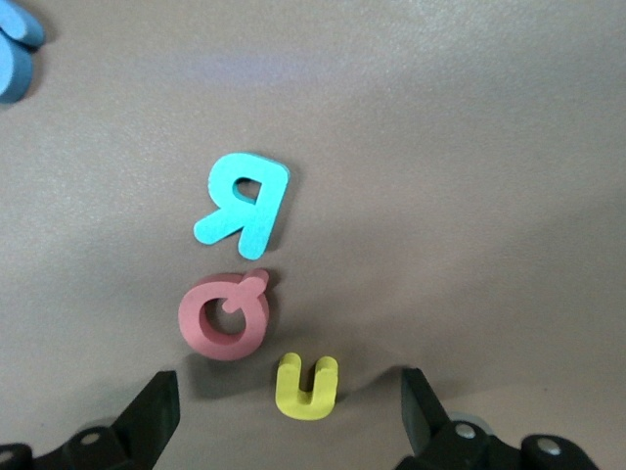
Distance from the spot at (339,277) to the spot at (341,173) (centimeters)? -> Around 3.8 centimeters, point to point.
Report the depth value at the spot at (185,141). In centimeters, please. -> About 13.1 centimeters.
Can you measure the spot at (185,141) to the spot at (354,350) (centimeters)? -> Estimated: 10.0 centimeters.
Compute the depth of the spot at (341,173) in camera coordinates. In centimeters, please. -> Estimated at 13.2 centimeters.
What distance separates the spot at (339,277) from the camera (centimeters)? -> Maybe 14.1 centimeters.
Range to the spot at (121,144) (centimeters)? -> Approximately 13.2 centimeters.
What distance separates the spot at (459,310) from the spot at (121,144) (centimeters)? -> approx 13.7 centimeters
